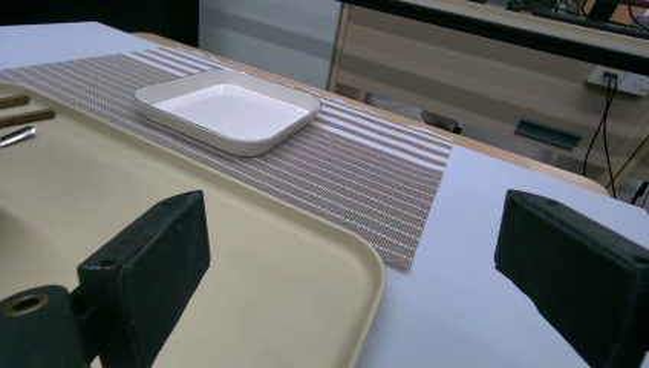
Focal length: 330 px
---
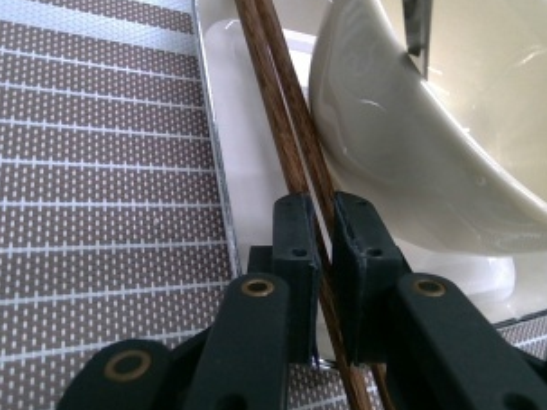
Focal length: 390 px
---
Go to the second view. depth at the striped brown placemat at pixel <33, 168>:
108 millimeters
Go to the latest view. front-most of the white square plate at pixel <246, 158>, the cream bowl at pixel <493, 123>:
the white square plate
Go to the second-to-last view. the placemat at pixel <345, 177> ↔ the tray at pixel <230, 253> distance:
129 millimeters
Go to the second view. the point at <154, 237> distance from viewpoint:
114 millimeters
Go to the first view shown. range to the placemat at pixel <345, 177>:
288 millimeters
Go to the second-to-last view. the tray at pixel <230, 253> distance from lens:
191 millimeters
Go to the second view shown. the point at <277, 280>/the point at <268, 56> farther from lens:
the point at <268, 56>
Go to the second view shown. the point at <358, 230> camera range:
84 millimeters
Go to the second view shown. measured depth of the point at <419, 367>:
59 millimeters
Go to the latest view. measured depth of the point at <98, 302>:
101 millimeters
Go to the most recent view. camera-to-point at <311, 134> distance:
115 millimeters
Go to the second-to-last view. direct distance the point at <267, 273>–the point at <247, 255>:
18 millimeters
